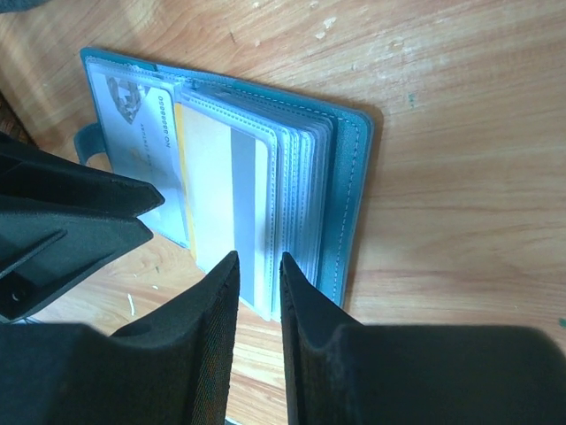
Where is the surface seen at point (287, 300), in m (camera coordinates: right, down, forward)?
(0.001, 0.023, 0.100)

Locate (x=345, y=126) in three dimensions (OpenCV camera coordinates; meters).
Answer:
(0.020, -0.028, 0.124)

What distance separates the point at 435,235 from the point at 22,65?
278 millimetres

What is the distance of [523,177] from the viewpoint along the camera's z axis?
103 millimetres

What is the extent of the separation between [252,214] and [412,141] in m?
0.065

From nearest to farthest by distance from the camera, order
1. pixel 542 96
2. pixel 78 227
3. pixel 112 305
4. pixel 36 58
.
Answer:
pixel 542 96 < pixel 78 227 < pixel 36 58 < pixel 112 305

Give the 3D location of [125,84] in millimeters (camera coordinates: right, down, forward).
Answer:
(-74, -60, 174)

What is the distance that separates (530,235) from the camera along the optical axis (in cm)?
10.9

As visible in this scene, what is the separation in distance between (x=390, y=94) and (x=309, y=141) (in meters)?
0.028

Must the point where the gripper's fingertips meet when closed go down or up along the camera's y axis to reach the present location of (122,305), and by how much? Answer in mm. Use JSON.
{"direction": "down", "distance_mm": 70}

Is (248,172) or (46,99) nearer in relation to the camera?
(248,172)

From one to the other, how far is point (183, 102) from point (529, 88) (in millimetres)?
115

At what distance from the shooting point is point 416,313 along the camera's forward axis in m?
0.147

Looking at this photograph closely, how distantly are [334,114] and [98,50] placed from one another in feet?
0.441

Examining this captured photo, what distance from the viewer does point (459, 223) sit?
0.394ft

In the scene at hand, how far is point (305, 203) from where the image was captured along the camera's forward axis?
13.5 centimetres

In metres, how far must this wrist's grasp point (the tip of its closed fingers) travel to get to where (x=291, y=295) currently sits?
0.051

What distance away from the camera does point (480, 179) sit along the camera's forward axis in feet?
0.361

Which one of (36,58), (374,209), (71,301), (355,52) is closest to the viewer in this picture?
(355,52)

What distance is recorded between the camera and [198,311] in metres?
0.086

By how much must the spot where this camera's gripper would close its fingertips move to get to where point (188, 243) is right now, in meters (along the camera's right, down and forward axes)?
(-0.041, -0.003, 0.054)

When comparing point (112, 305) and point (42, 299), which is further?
point (112, 305)

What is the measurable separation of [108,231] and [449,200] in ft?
0.447

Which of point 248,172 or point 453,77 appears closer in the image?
point 453,77

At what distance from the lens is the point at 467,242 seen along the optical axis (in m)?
0.121

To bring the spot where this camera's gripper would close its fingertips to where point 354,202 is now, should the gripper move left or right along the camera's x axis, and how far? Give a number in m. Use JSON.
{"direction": "right", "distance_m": 0.035}

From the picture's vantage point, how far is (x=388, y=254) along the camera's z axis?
5.60 inches
